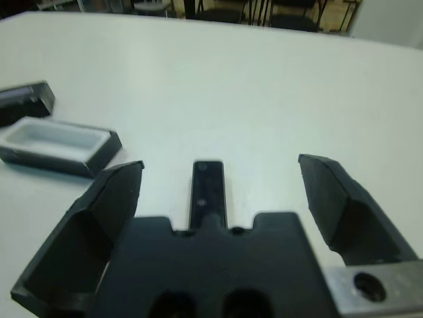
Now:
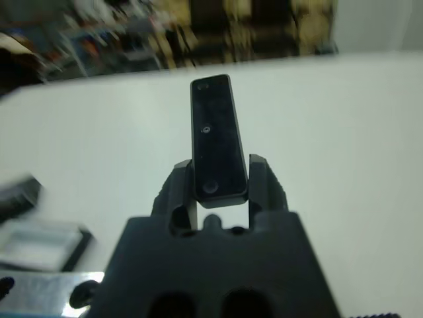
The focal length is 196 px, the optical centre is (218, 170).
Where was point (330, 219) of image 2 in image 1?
[361, 148]
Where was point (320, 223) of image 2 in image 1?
[352, 150]
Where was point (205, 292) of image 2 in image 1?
on the gripper
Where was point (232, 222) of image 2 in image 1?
[264, 140]
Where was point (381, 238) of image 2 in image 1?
[407, 168]
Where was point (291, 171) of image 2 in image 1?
[322, 105]
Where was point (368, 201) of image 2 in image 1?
[395, 138]
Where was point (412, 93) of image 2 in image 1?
out of view
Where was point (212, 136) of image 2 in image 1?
moved
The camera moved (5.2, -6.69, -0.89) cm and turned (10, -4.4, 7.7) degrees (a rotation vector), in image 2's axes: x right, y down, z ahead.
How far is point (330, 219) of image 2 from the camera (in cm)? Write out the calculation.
Match in image 1: (361, 148)
Lens distortion: small
Corrected for the turn = (361, 148) rotated by (-10, 4.4, -7.7) degrees = (381, 161)
Disparity in y = 161 - 219 = -58 px
Pixels from centre = 161 - 170 = -9 px
Depth = (focal length * move down - pixels from centre * move ahead) / disparity = (196 * (-6.69) - (-9) * (-0.89)) / (-58) = (-1311.24 - 8.01) / (-58) = -1319.25 / (-58) = 22.7 cm
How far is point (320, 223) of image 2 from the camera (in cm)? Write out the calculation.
Match in image 1: (352, 150)
Lens distortion: small
Corrected for the turn = (352, 150) rotated by (-10, 4.4, -7.7) degrees = (372, 164)
Disparity in y = 164 - 223 = -59 px
Pixels from centre = 164 - 170 = -6 px
Depth = (focal length * move down - pixels from centre * move ahead) / disparity = (196 * (-6.69) - (-6) * (-0.89)) / (-59) = (-1311.24 - 5.34) / (-59) = -1316.58 / (-59) = 22.3 cm
